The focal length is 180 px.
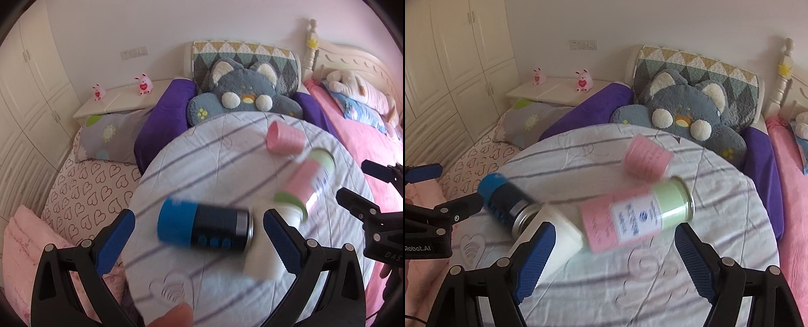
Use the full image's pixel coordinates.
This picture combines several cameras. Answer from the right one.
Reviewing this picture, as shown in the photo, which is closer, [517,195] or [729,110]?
[517,195]

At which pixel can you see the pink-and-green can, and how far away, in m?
(635, 214), 0.191 m

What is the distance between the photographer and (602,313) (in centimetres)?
16.1

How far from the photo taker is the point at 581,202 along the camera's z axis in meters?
0.279

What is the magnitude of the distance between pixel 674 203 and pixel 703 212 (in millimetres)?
89

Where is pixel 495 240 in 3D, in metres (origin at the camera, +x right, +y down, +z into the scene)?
(-0.176, 0.116, 0.232)

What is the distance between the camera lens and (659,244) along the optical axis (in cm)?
22.2

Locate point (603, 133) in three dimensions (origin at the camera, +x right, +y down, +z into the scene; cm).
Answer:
(-0.7, -6.4, 39.7)

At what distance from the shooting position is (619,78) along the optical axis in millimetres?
1225

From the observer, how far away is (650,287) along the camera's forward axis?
0.181 metres

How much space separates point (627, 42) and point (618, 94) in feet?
1.505

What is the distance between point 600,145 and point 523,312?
320mm

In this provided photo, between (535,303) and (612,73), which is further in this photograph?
(612,73)

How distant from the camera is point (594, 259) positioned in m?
0.213

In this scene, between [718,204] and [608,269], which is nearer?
[608,269]

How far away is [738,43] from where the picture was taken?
2.088ft

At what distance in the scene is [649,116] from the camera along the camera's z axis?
0.819m

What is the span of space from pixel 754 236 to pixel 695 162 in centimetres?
17.6
